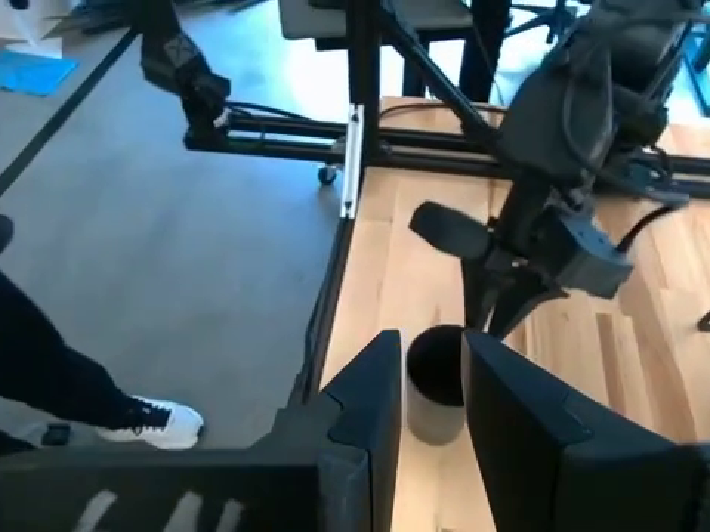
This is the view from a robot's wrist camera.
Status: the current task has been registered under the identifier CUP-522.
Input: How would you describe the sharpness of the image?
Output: Somewhat soft and blurry.
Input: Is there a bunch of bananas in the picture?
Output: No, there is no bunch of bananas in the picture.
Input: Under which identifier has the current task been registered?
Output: The current task has been registered under the identifier CUP-522.
Input: From the camera, how far is the black cup at pixel 434,367?
Output: Approx. 0.45m
Input: Tell me how far into the scene the surface at 448,342 sits, measured from the camera.
Output: Approx. 0.44m
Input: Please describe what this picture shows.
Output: The picture shows black gripper jaws around a cylindrical container at the edge of a wooden work surface, with another black robot arm nearby and a person's leg and white shoe visible on the left.
